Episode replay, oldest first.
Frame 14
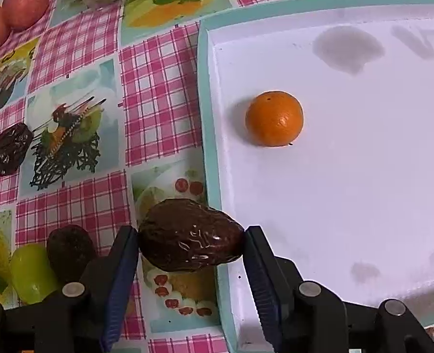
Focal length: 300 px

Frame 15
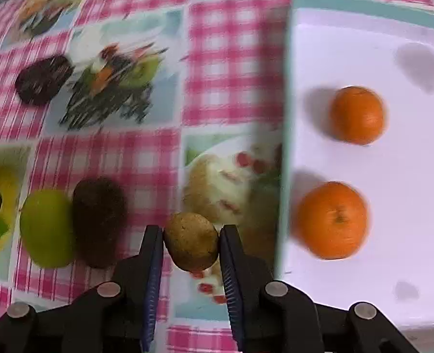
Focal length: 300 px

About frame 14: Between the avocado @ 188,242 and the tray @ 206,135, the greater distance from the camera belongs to the tray.
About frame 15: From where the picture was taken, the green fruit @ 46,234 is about 14.8 centimeters away.
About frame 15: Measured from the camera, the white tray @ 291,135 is 15.0 centimeters away.
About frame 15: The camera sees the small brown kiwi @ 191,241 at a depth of 11.7 centimeters.
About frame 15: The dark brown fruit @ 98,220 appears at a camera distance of 15.4 centimeters.
